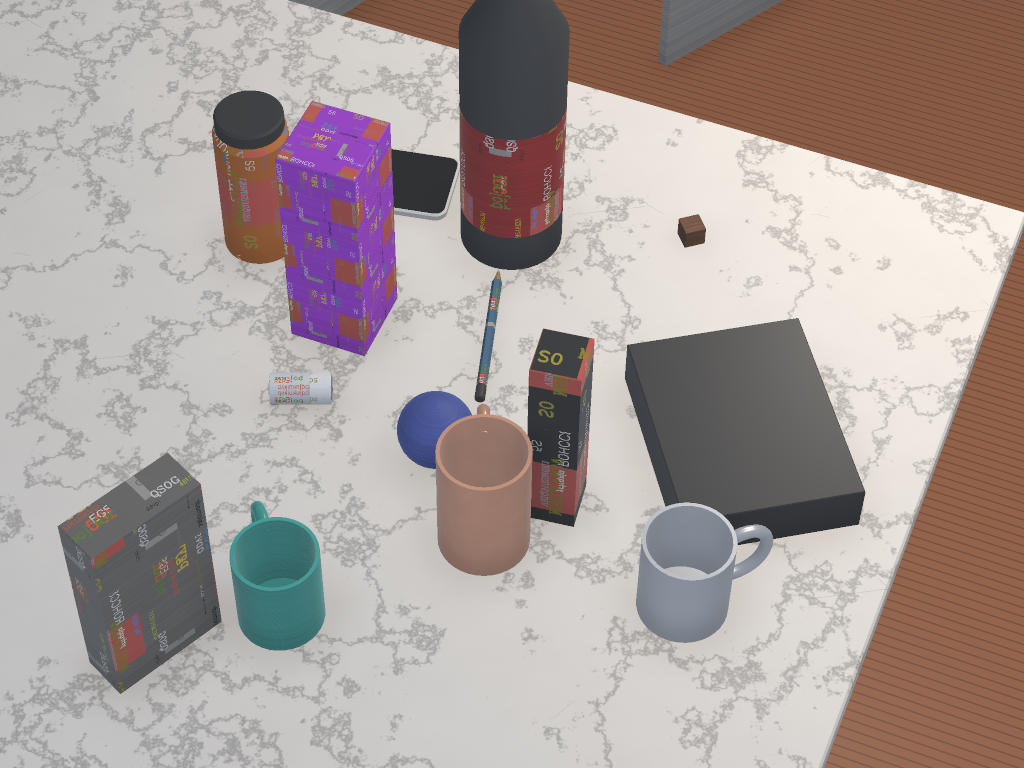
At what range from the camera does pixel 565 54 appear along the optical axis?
185.2cm

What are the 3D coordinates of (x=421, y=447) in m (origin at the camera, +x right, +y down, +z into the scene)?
(-0.071, 0.050, 1.829)

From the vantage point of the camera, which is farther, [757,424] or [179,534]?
[757,424]

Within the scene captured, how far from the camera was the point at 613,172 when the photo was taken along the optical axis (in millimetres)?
2082

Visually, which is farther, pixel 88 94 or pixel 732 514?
pixel 88 94

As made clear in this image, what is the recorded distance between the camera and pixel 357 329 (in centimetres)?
191.9

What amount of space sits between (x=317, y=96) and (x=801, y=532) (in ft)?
2.080

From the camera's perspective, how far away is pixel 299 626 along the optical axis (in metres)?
1.742

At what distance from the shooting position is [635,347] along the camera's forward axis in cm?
189.5

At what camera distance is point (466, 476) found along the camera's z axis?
1816 millimetres

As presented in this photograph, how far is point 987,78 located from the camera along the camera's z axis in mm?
3104

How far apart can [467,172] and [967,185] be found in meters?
1.206

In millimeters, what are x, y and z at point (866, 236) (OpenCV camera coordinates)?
(308, -128, 2036)

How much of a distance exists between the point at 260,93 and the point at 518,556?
442 millimetres

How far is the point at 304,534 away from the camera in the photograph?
1.739 metres

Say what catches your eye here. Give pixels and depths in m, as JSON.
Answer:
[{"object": "mug", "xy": [691, 553], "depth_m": 1.792}, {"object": "pencil", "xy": [488, 338], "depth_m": 1.946}]

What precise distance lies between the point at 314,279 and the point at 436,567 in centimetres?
26.1
